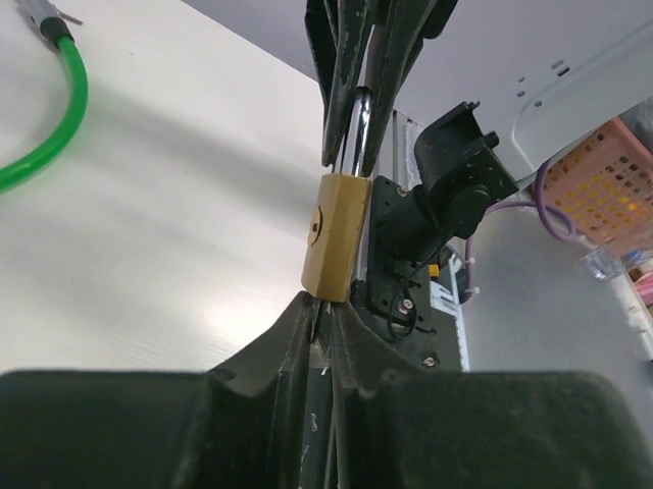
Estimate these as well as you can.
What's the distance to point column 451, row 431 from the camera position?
I'd estimate 3.2 centimetres.
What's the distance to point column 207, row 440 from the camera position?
I'd estimate 3.1 centimetres.
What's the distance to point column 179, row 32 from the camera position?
I'd estimate 46.9 centimetres.
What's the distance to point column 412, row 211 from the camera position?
I'd estimate 37.9 centimetres.
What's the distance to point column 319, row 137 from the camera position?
I'd estimate 49.1 centimetres.
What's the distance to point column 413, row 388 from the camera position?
I'd estimate 3.4 centimetres.
